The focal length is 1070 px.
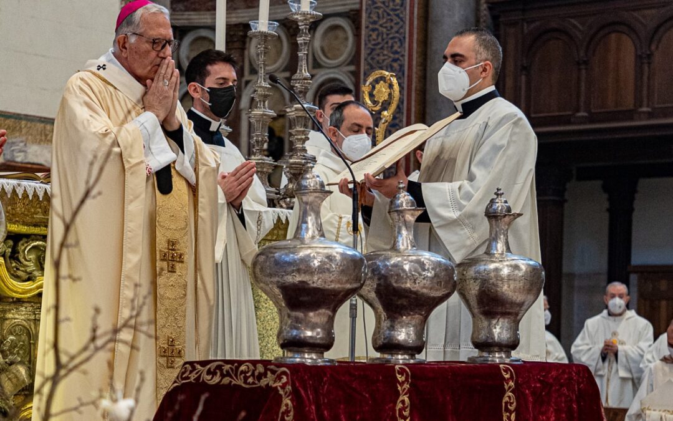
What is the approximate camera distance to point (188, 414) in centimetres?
278

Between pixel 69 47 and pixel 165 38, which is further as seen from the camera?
pixel 69 47

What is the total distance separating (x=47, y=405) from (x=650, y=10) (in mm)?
10430

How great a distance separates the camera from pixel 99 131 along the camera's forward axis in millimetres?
3715

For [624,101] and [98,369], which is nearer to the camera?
[98,369]

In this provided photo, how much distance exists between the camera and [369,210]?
4277mm

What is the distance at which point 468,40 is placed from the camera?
4395 mm

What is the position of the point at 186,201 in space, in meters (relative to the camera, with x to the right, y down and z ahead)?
(-0.57, -0.03, 4.01)

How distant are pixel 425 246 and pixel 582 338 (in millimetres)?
8682

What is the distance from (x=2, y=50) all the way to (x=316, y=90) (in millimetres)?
6717

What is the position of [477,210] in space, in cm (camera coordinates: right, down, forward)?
(52, 0, 396)

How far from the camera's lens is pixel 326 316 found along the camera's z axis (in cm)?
279

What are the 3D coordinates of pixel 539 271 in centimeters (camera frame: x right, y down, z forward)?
(64, 19, 335)

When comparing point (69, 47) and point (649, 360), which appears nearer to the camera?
point (69, 47)

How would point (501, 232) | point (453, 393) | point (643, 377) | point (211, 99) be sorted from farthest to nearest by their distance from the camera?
point (643, 377)
point (211, 99)
point (501, 232)
point (453, 393)

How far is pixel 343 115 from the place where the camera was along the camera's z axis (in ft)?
18.3

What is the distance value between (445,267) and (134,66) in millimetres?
1590

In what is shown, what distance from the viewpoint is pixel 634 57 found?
35.8 ft

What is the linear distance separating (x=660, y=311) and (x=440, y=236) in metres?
9.57

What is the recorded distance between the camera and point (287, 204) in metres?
5.86

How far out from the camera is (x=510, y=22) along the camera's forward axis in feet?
37.4

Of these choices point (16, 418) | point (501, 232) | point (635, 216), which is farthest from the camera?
point (635, 216)

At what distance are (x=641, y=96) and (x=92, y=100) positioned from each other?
806 cm
